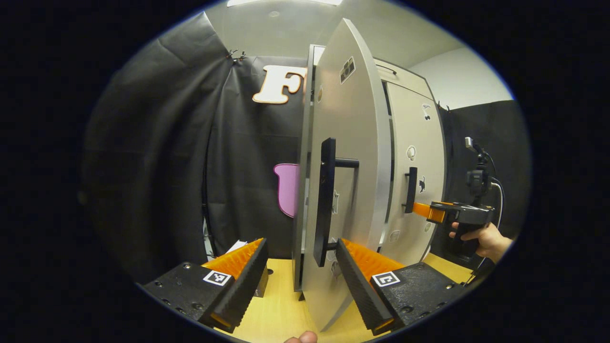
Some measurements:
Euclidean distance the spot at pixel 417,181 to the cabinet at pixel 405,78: 43 cm
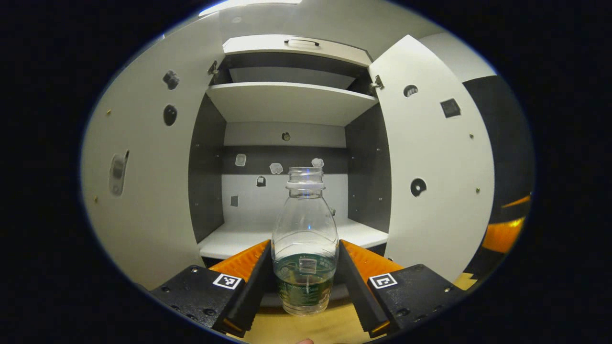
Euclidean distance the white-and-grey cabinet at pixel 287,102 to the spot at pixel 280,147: 20 cm
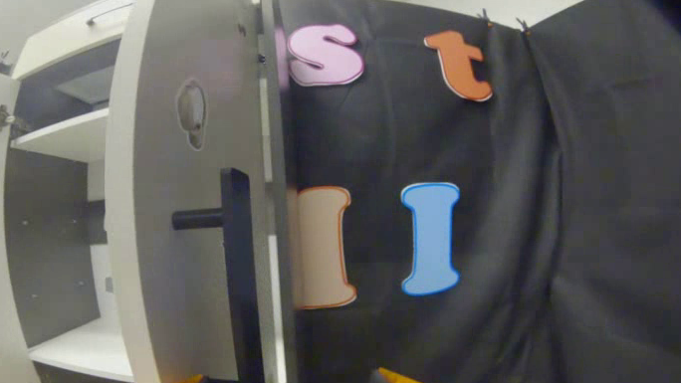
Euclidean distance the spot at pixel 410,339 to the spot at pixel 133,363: 68 cm
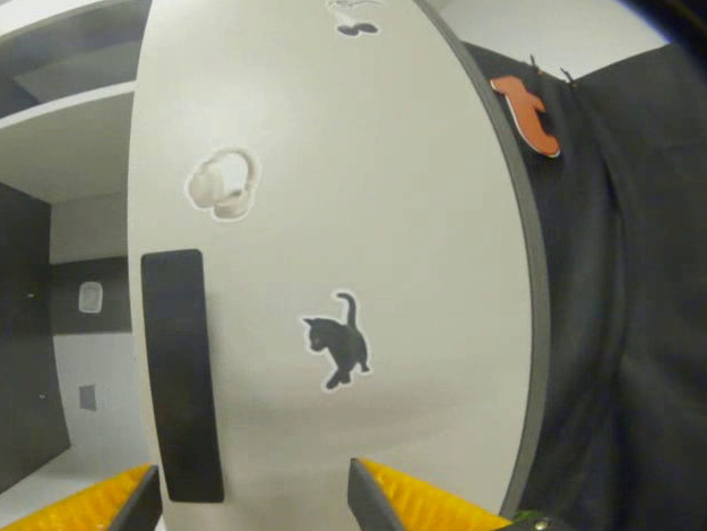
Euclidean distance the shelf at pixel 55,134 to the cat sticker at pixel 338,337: 35 cm
